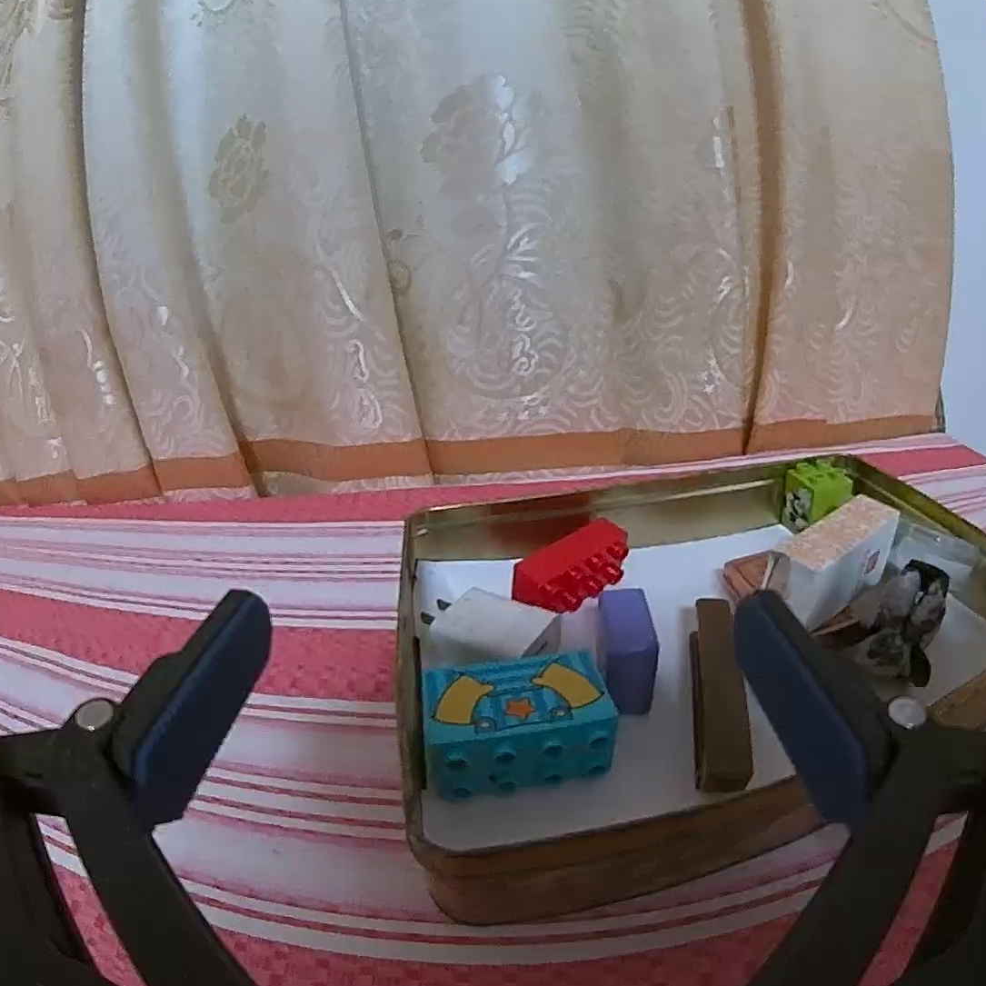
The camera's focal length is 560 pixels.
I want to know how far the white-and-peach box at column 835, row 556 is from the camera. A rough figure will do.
Roughly 7in from the viewpoint.

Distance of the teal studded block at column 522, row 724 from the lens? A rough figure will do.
The camera is 6in from the teal studded block at column 522, row 724.

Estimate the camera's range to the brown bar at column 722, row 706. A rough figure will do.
It's about 7in away.

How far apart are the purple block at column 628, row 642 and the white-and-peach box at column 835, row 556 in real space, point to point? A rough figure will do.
The distance is about 4in.

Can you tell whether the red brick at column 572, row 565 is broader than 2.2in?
no

